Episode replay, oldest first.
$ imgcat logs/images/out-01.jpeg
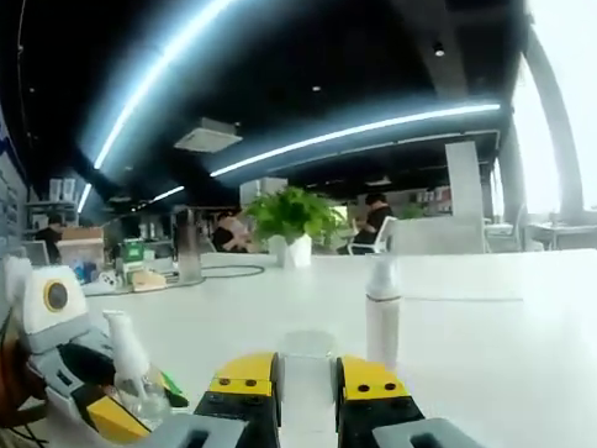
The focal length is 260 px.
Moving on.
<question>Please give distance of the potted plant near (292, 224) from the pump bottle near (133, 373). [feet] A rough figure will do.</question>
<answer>3</answer>
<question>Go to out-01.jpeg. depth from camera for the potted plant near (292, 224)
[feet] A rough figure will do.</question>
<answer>3</answer>
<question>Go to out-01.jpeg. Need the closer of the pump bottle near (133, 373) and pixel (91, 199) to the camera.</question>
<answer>pump bottle near (133, 373)</answer>
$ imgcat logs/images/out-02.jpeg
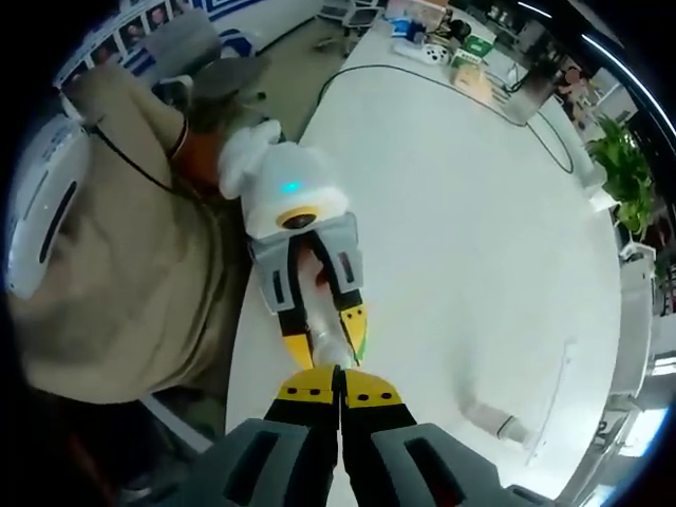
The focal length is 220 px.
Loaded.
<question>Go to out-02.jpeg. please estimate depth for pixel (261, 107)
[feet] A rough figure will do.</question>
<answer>4</answer>
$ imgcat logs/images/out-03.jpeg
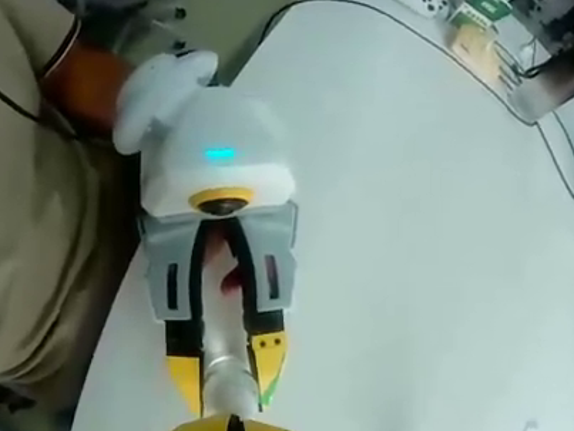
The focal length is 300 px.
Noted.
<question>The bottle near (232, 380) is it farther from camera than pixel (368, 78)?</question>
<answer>nope</answer>
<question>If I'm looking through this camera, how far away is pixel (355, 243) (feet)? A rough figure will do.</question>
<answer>1</answer>
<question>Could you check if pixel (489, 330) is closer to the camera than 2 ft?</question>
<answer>yep</answer>
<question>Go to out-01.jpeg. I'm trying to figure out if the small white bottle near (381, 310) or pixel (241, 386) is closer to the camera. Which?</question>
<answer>pixel (241, 386)</answer>
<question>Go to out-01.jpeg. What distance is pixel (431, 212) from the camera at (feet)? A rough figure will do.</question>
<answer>17</answer>
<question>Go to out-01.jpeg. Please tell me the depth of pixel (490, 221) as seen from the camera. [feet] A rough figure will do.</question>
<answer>15</answer>
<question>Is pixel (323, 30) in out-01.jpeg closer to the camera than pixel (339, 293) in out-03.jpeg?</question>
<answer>nope</answer>
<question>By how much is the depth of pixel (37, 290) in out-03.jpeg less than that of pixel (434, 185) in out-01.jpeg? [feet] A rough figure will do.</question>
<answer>17</answer>
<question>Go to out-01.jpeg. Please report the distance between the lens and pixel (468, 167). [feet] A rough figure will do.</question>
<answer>15</answer>
